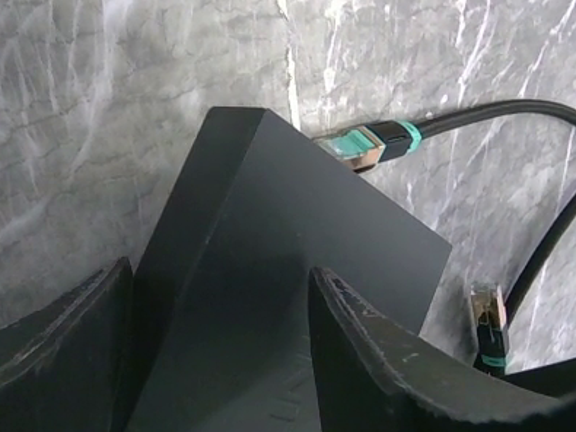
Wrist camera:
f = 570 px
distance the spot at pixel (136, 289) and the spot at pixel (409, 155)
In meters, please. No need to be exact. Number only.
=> 0.12
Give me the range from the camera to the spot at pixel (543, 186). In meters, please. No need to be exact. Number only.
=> 0.30
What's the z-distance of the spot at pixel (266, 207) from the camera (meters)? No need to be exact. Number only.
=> 0.15
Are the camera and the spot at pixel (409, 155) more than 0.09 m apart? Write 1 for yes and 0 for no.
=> 1
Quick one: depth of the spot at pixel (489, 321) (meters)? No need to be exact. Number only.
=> 0.26
